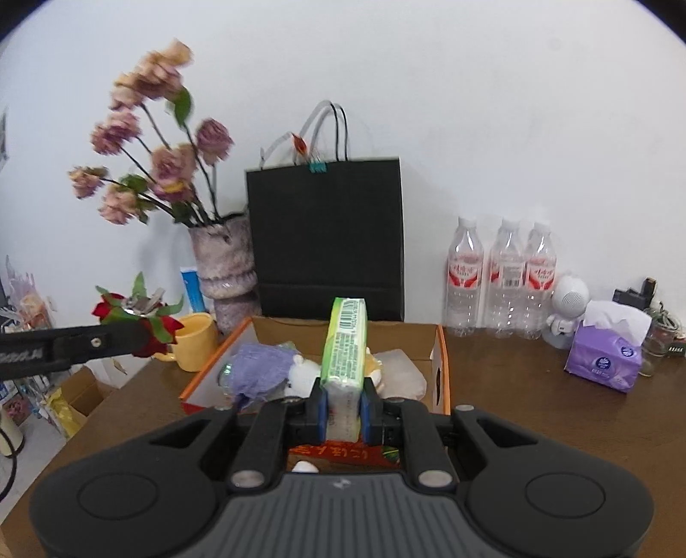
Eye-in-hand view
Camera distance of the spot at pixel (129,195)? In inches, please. The depth is 17.4 inches.
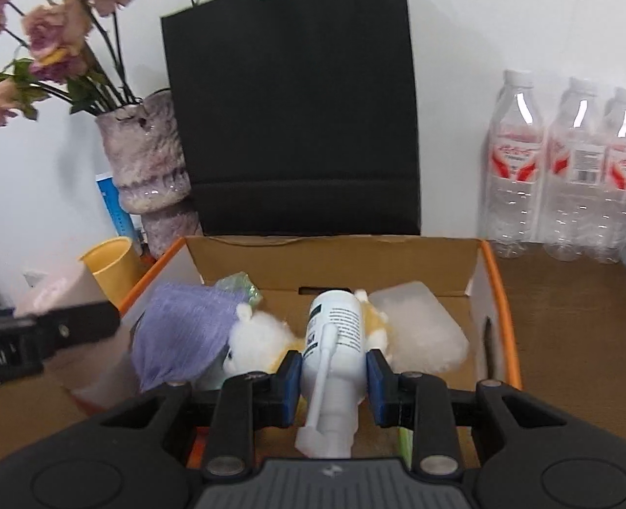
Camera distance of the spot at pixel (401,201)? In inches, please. The depth is 13.4 inches.
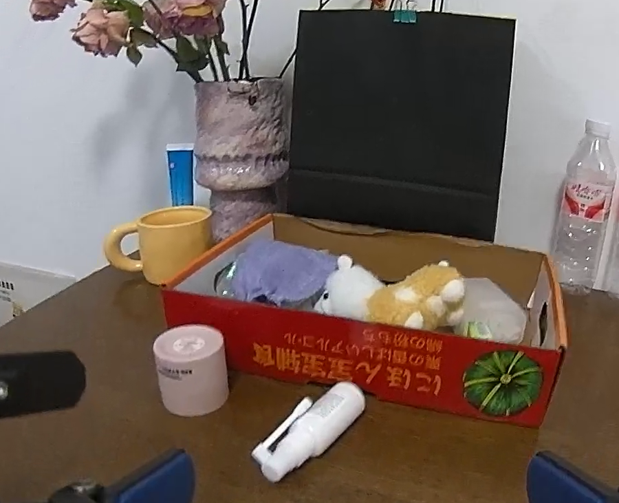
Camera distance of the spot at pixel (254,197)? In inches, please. The depth is 27.7 inches.
